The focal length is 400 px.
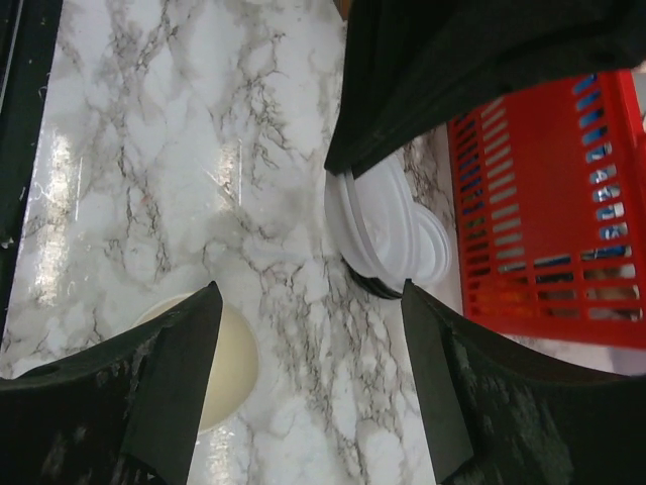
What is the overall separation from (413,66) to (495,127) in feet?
1.13

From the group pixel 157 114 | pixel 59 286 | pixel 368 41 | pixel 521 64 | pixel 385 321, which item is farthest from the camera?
pixel 385 321

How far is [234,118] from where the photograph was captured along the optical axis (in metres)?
0.42

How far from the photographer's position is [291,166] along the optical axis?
1.413 ft

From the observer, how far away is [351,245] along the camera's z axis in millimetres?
193

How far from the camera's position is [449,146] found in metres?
0.52

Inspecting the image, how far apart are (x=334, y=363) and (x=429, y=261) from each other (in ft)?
0.48

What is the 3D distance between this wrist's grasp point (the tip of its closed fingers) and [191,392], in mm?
52

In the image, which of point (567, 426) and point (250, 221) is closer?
point (567, 426)

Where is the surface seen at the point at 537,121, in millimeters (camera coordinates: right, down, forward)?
(200, -116, 371)

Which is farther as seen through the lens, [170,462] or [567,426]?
[170,462]

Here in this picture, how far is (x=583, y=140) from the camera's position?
0.32 metres

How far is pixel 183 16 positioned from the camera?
422 mm

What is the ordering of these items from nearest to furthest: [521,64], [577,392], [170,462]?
[577,392]
[170,462]
[521,64]

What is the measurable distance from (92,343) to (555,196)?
1.365 feet

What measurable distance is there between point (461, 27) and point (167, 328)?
0.388 feet

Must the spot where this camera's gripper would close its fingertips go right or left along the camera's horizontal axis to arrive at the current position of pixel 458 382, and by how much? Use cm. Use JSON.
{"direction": "right", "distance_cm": 3.6}

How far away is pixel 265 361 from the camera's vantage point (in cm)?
37.6

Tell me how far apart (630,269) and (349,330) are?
9.68 inches

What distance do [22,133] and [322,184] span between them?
0.28 m

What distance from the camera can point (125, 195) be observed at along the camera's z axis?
361 millimetres

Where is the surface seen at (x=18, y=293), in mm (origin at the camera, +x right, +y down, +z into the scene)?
(-247, 39, 315)

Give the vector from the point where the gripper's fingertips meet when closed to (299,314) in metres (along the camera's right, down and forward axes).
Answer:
(-0.020, 0.051, 0.249)

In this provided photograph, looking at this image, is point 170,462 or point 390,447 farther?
point 390,447

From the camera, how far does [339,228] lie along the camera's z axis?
0.634 feet

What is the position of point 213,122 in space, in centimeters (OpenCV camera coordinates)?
(-11.6, -12.6, 40.9)

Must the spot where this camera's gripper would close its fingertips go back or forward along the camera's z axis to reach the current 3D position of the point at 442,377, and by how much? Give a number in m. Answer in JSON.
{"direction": "back", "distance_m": 0.048}
